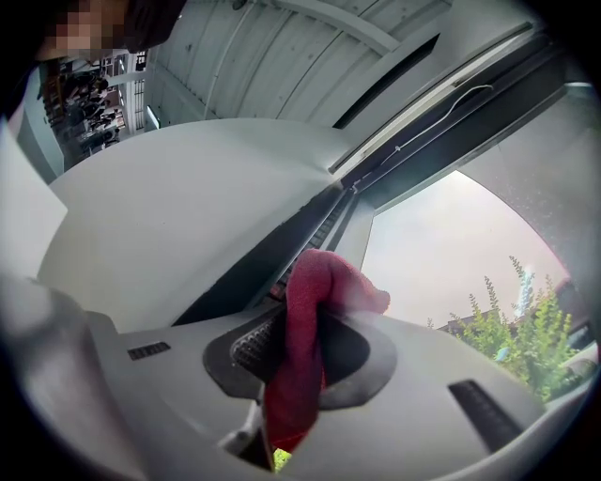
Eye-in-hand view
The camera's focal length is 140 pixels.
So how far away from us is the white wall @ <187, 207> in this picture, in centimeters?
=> 12.9 cm
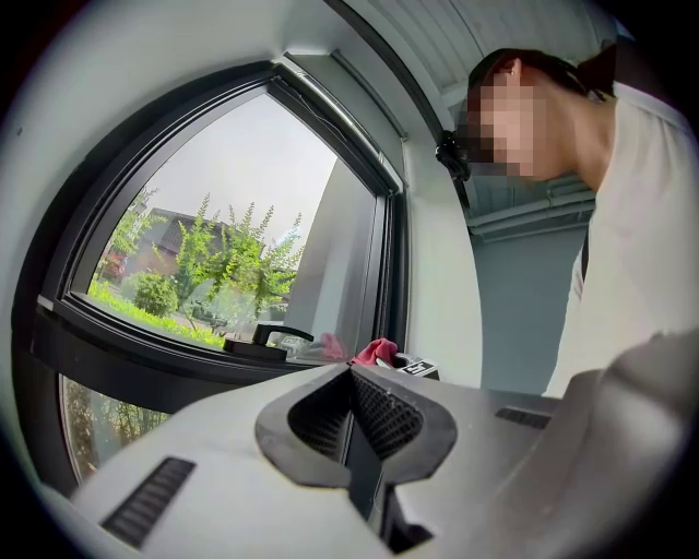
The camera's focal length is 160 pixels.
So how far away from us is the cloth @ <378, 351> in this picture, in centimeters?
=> 43.2 cm
